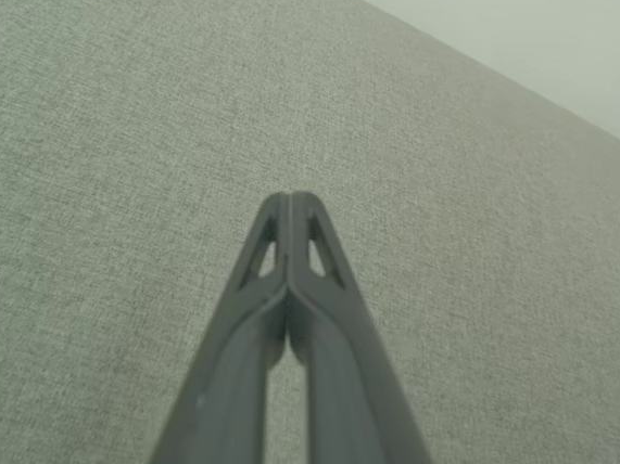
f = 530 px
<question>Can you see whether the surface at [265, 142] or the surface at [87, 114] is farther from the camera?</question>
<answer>That would be the surface at [265, 142].</answer>
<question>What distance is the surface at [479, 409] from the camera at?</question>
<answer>That's 0.223 m.</answer>
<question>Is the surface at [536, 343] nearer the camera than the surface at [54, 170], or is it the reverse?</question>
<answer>Closer: the surface at [54, 170]</answer>
